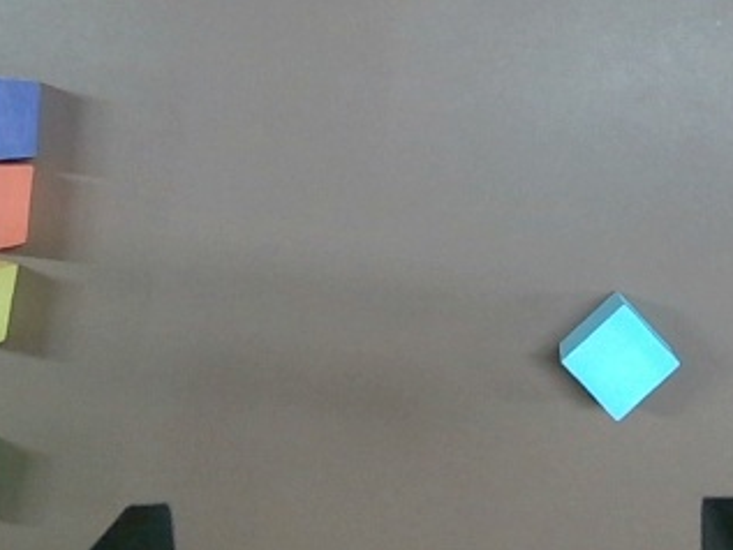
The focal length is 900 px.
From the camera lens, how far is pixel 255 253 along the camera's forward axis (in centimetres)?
71.1

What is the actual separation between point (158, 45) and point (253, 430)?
0.307 meters

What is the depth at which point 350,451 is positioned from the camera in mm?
721

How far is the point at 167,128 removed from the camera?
0.709 m

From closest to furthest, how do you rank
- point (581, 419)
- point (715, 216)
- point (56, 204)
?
point (715, 216) → point (581, 419) → point (56, 204)

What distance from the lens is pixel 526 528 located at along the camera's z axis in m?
0.704

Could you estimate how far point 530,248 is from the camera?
67.1 cm

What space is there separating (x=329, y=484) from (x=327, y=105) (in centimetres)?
29.4

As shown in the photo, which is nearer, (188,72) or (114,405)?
(188,72)

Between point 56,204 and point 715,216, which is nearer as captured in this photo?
point 715,216

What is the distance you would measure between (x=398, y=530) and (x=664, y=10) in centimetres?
44.9

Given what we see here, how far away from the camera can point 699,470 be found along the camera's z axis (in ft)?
2.206

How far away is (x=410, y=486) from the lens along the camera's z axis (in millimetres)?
716

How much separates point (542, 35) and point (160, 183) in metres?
0.314

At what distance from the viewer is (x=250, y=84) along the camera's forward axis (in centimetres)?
69.2

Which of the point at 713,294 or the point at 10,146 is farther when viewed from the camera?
the point at 10,146

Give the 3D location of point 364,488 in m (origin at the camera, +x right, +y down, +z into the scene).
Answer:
(0.001, 0.165, 0.723)

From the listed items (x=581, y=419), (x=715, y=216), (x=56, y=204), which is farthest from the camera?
(x=56, y=204)

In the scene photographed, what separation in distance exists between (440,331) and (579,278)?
0.114 metres

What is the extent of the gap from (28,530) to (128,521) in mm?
681

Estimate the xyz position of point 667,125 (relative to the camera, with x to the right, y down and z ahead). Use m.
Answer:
(0.224, -0.110, 0.638)

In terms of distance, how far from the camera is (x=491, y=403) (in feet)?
2.278

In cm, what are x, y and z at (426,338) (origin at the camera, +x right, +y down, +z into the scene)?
(4.8, 4.8, 69.6)
